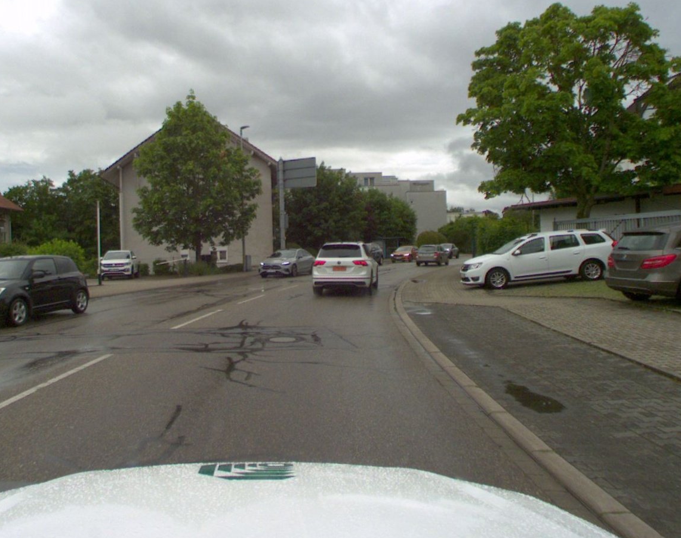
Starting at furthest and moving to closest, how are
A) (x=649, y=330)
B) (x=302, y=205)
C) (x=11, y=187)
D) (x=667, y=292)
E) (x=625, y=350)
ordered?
(x=11, y=187) → (x=302, y=205) → (x=667, y=292) → (x=649, y=330) → (x=625, y=350)

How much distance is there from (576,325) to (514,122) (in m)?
17.0

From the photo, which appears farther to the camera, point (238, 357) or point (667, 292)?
point (667, 292)

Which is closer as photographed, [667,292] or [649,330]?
[649,330]

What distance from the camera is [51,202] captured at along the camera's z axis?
240 ft

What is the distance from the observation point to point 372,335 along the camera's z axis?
1001 cm

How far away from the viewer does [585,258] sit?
60.0ft

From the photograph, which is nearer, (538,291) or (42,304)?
(42,304)

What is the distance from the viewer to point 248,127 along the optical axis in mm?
34637

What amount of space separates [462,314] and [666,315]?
11.1 feet

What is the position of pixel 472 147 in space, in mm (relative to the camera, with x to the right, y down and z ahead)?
(5067, -4884, 24601)

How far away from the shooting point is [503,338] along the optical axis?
9.53 m

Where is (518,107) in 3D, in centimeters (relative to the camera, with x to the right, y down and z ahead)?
(603, -567, 2169)

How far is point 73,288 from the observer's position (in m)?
13.0

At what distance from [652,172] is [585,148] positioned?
2960 mm

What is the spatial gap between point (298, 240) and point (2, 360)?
46207mm

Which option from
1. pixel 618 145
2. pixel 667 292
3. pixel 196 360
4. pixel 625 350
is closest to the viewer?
pixel 196 360

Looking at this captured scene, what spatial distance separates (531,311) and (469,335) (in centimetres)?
262

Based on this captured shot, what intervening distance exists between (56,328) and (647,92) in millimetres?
23565

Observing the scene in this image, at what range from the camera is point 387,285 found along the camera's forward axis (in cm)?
2200

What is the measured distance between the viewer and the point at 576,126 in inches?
992

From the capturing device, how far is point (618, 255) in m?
12.7

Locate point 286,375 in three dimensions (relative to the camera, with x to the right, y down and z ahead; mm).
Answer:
(-689, 1225, 6793)
